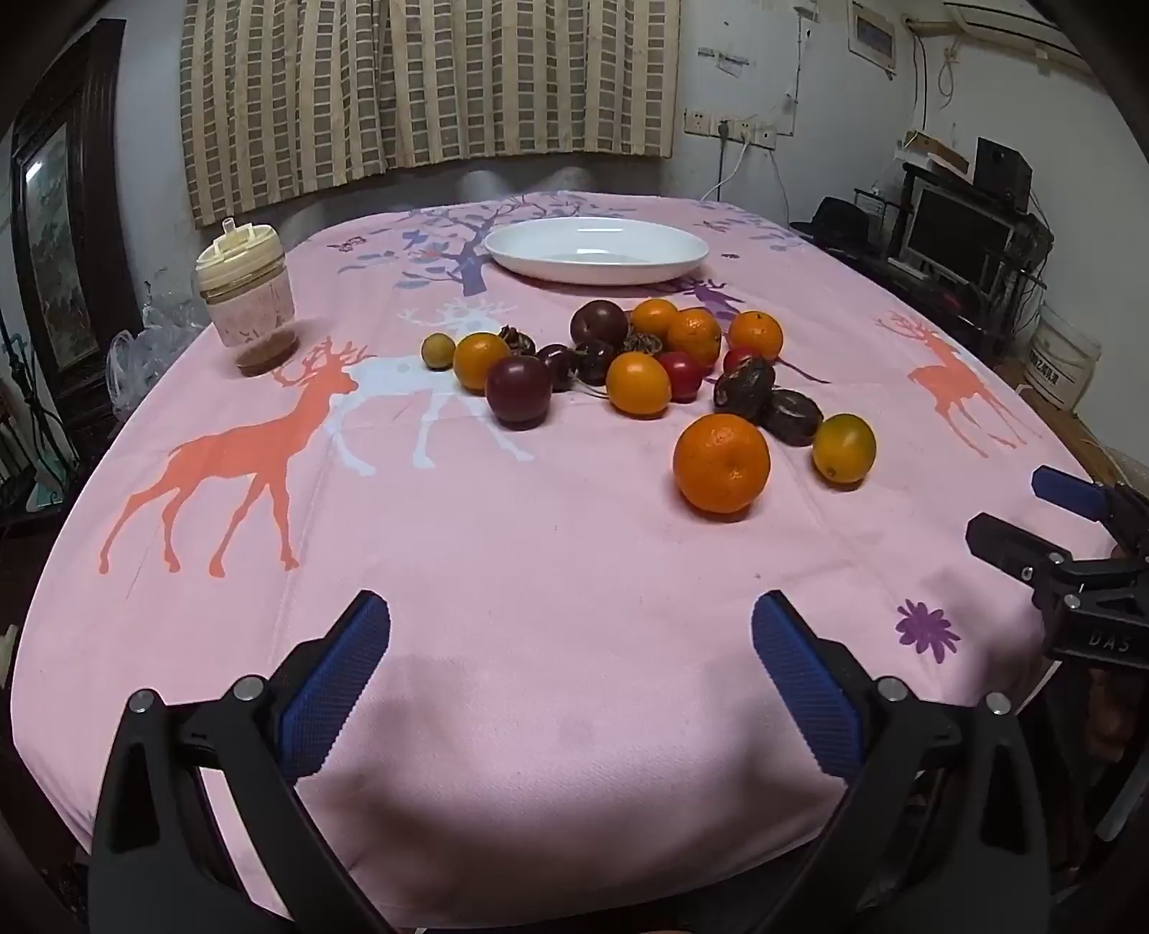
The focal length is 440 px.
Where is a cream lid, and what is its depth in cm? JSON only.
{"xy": [245, 251], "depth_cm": 24.2}
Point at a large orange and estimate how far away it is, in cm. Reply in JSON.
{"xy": [719, 452], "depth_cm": 18.0}
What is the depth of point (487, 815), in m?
0.103
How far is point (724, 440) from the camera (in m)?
0.180
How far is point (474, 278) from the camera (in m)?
0.423
